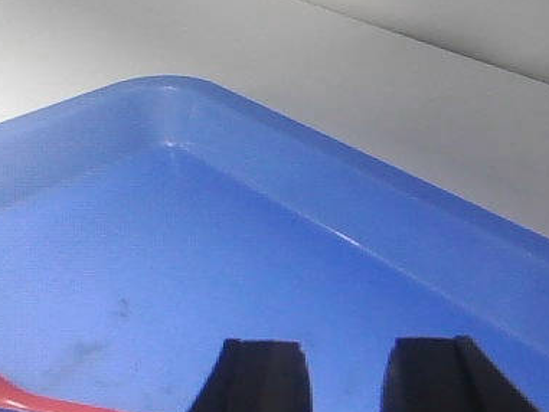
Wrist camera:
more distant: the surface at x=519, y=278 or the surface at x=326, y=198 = The surface at x=326, y=198
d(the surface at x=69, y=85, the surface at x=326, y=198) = 8.1 inches
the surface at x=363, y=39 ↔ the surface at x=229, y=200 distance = 8.3 inches
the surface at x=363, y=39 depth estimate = 19.0 inches
